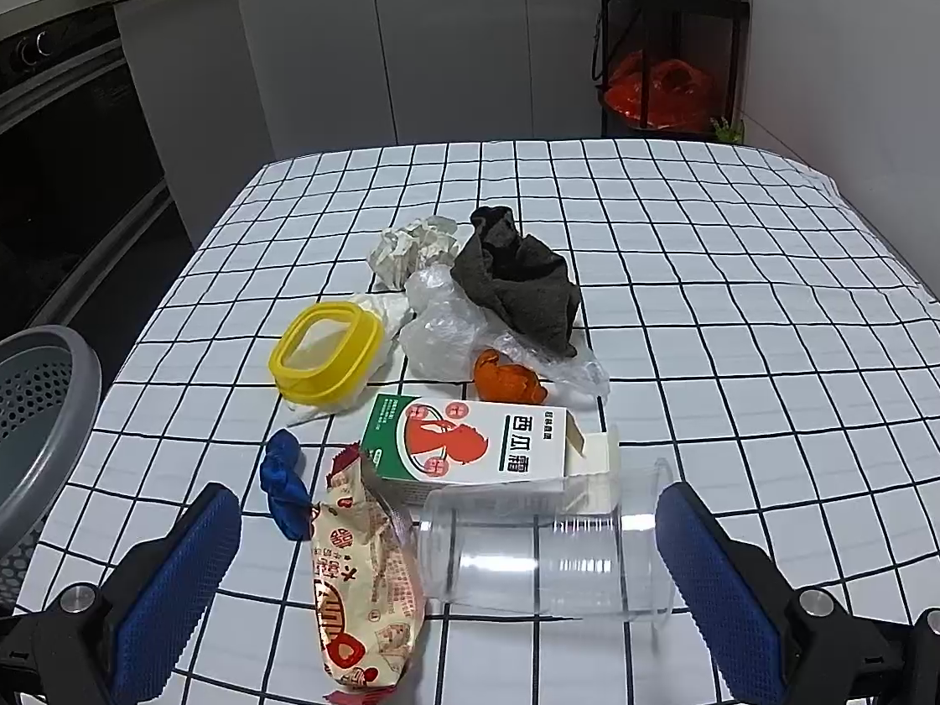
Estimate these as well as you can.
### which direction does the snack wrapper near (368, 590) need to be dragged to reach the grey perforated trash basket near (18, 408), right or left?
left

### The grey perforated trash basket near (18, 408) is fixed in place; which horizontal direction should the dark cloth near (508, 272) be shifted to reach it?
left

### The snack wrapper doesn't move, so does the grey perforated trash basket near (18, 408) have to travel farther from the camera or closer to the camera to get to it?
closer

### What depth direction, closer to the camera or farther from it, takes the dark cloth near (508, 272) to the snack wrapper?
closer

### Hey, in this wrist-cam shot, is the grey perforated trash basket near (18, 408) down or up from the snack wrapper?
up

